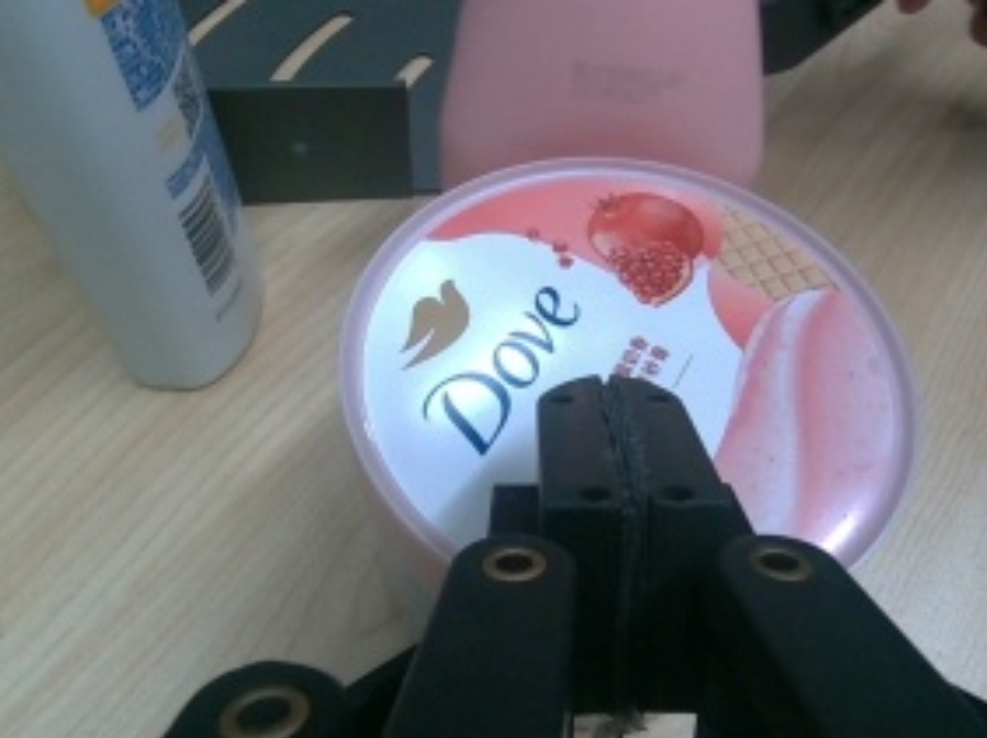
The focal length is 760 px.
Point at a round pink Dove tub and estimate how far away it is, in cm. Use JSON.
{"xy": [575, 271], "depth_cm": 12.3}
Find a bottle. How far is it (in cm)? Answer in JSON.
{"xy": [71, 71], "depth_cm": 12.7}
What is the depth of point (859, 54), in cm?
31.0
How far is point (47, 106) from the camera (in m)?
0.13
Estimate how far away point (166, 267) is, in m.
0.17
